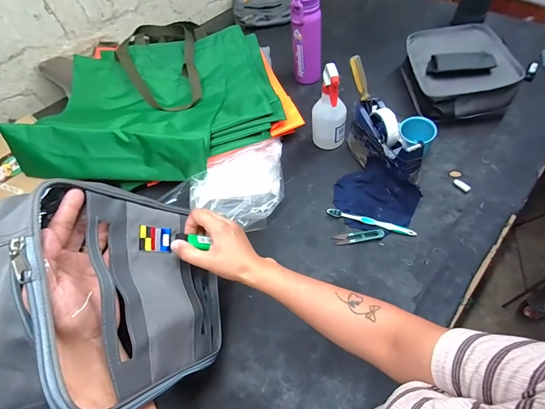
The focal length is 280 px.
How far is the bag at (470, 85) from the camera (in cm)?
73.0
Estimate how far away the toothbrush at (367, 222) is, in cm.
57.3
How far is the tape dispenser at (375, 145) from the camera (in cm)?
60.5
